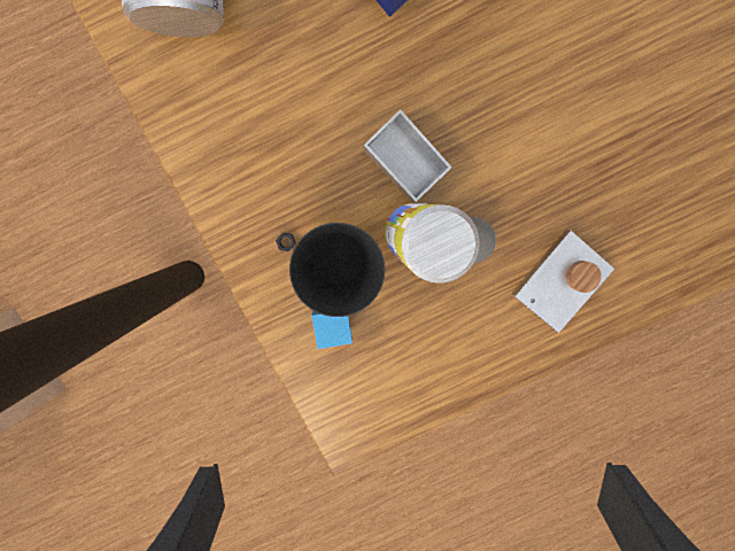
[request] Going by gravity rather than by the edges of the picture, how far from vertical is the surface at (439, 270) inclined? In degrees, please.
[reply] 90°.
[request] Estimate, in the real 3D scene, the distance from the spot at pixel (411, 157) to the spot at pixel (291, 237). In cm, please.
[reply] 13 centimetres.
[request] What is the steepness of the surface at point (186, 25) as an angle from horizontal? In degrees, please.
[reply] 90°.
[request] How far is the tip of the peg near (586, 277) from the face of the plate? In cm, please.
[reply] 1 centimetre.
